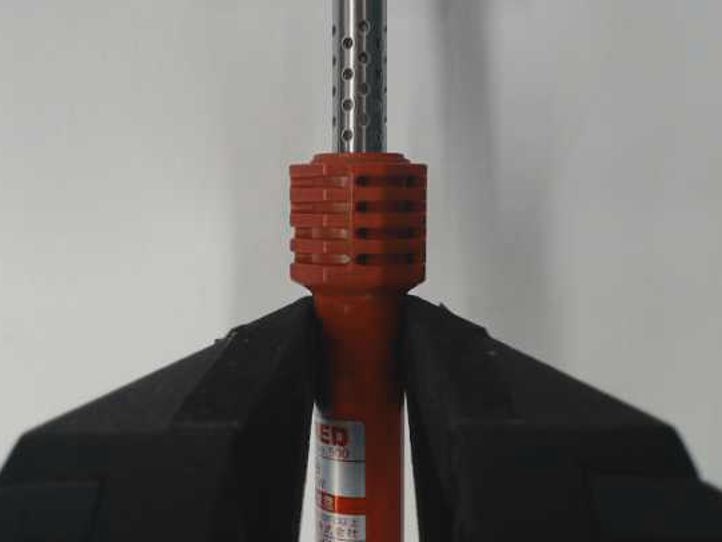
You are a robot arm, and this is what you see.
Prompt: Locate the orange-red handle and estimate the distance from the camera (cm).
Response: (359, 357), 14.9 cm

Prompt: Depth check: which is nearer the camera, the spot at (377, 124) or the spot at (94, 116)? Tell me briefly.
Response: The spot at (377, 124) is in front.

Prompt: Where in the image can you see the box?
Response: I'd need a view that shows the box, and this one doesn't.

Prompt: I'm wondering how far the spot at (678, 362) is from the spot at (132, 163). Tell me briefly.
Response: Estimated: 14.5 cm.

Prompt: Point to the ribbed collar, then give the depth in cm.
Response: (359, 219), 14.5 cm

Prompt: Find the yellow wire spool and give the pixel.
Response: I don't see the yellow wire spool anywhere in the frame.

